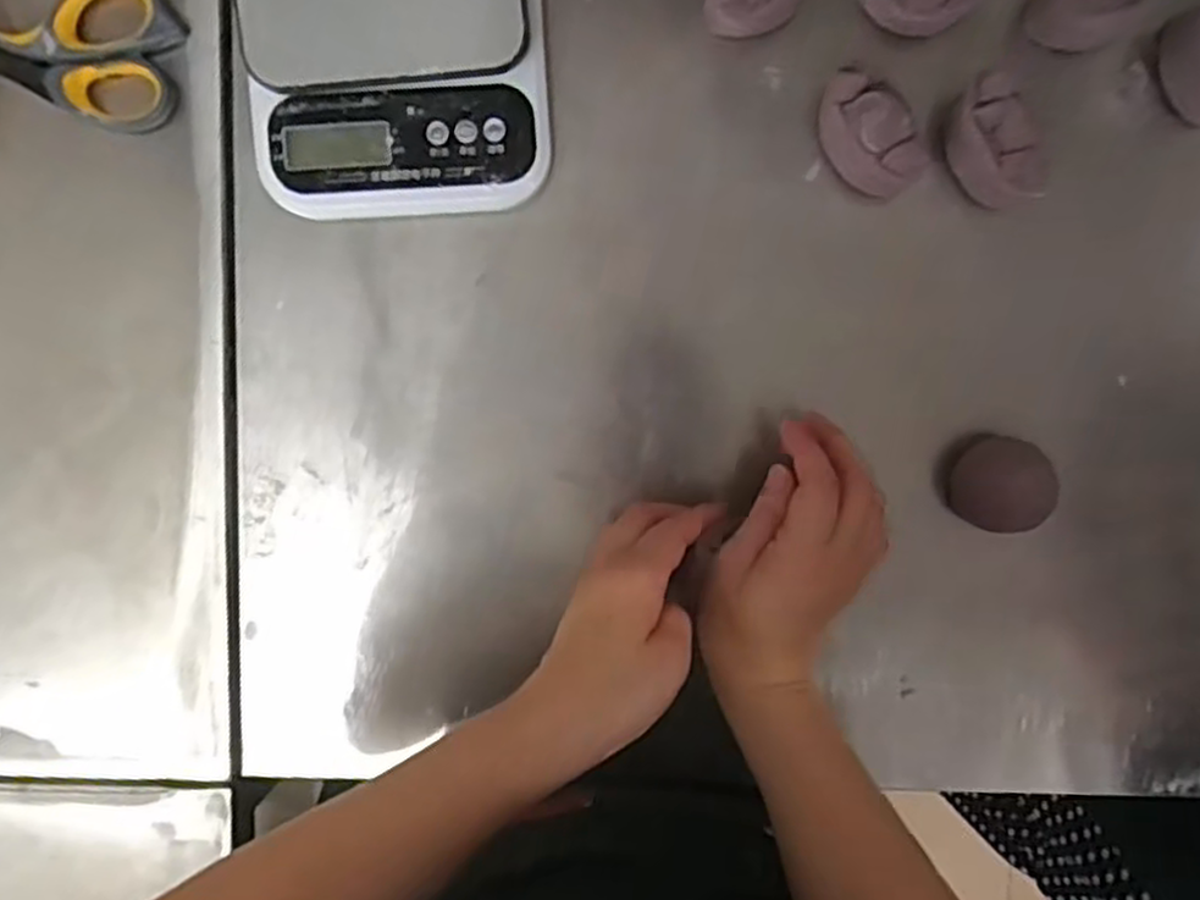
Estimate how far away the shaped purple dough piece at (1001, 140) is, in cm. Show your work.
Endpoints: (995, 71), (995, 210)
Real size ≈ 7.1 cm
Size in the image = 210 - 71 = 139 px
Focal length ≈ 870 px
Distance = focal length · real size / size in the image = 870 · 7.1 / 139 = 44.4 cm
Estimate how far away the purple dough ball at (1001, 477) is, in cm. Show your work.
Endpoints: (943, 485), (1060, 485)
Real size ≈ 6.2 cm
Size in the image = 1060 - 943 = 117 px
Distance = focal length · real size / size in the image = 870 · 6.2 / 117 = 46.1 cm
